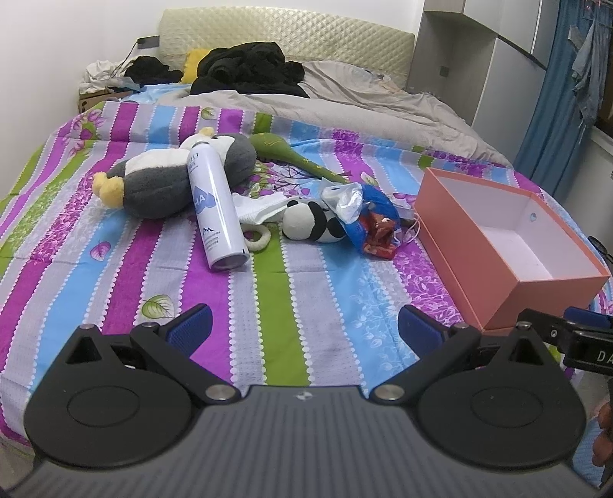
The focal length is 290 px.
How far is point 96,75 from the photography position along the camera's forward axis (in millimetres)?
1183

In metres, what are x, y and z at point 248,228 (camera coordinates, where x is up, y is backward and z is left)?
(0.020, -0.468, 0.093)

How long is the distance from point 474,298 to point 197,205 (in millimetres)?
420

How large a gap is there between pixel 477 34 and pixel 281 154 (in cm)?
208.5

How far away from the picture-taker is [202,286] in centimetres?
36.3

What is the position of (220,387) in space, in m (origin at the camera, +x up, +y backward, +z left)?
(-0.035, -0.059, 0.020)

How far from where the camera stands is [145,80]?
136.7 centimetres

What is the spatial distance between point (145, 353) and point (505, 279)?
0.36 meters

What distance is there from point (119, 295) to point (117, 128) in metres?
0.59

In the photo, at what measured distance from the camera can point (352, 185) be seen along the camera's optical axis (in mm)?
422

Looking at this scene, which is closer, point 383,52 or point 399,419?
point 399,419

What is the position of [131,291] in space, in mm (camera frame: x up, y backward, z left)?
(-70, -335, 237)

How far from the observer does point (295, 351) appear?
31.0cm

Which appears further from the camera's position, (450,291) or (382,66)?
(382,66)

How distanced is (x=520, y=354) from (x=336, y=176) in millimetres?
568

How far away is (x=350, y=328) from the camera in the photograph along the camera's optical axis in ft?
1.14

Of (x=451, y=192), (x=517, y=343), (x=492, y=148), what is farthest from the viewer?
(x=492, y=148)

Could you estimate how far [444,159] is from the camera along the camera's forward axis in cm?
85.3

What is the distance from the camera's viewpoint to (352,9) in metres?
1.56

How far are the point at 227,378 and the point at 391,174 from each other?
24.59 inches

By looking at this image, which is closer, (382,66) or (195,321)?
(195,321)

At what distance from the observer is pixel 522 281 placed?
0.859 ft

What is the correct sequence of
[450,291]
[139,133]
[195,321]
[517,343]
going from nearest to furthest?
1. [517,343]
2. [195,321]
3. [450,291]
4. [139,133]
